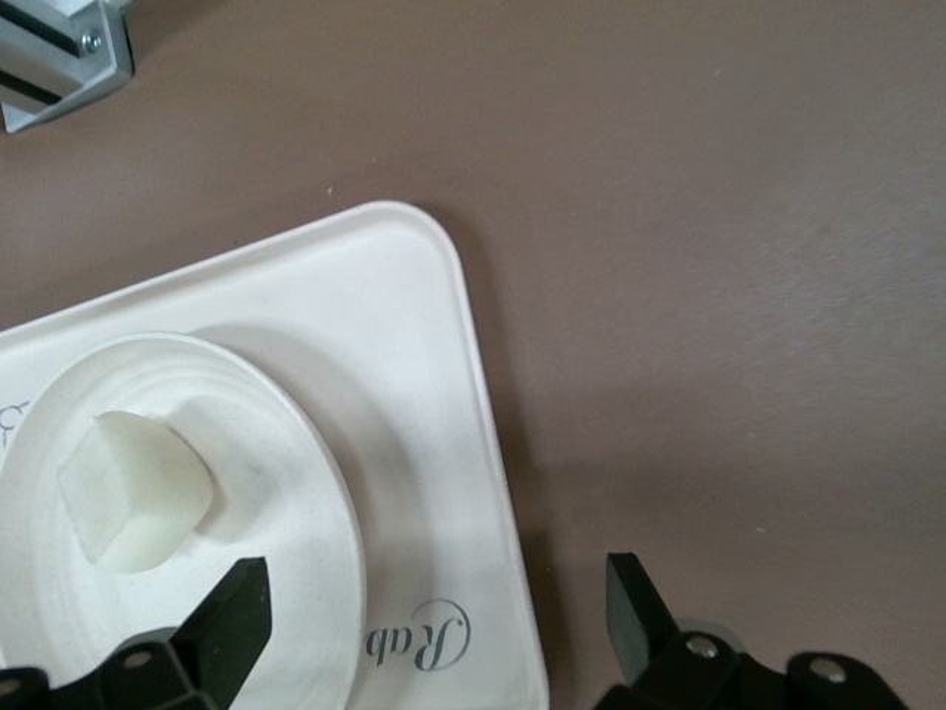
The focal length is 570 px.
1. Do we move right or left to line up with the plate at (303, 496)?
left
2. Determine the axial distance between the fingertips and the plate at (303, 496). No need to be exact.
approx. 78 mm
